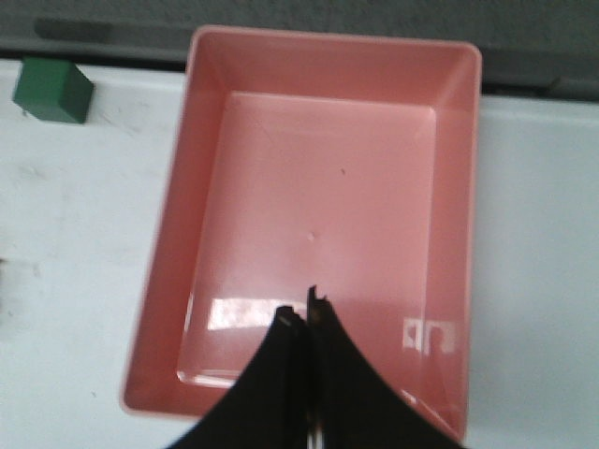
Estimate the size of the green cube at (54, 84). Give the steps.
Actual size ≈ 6.3 cm
Edges: (46, 119), (61, 59)
Apparent size = √((61 − 46)² + (119 − 59)²) = 62 px
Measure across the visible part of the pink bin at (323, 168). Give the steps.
Actual size ≈ 23.4 cm
Edges: (162, 214), (471, 241)
Apparent size = √((471 − 162)² + (241 − 214)²) = 310 px
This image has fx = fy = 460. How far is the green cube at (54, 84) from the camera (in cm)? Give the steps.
Depth = focal length × actual size ÷ apparent size = 460 × 6.3 ÷ 62 = 46.7 cm
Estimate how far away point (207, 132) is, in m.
0.431
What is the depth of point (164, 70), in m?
0.497
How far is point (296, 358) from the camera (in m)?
0.089
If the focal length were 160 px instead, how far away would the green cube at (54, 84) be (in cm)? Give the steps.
Depth = focal length × actual size ÷ apparent size = 160 × 6.3 ÷ 62 = 16.3 cm
